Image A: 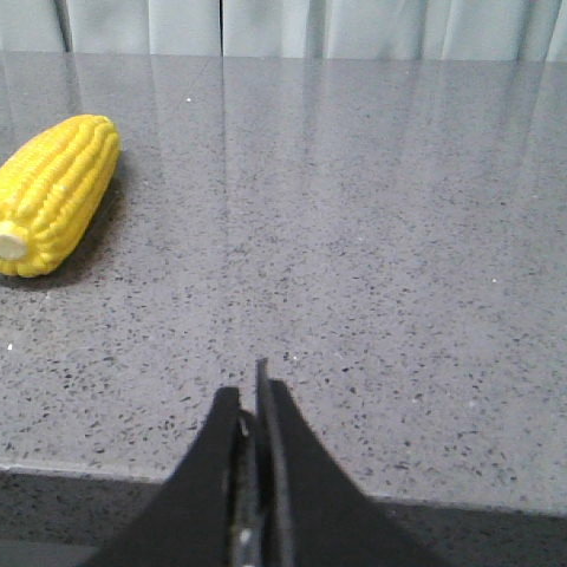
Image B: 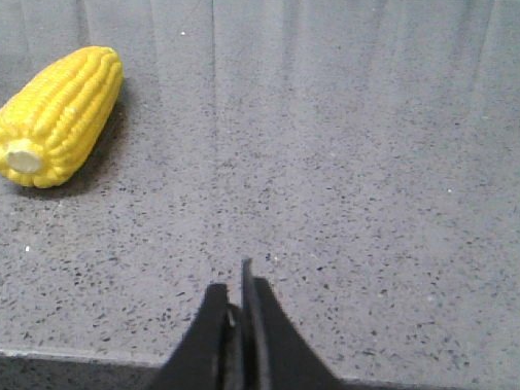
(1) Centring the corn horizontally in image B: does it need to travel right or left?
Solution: Right
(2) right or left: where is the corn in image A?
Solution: Left
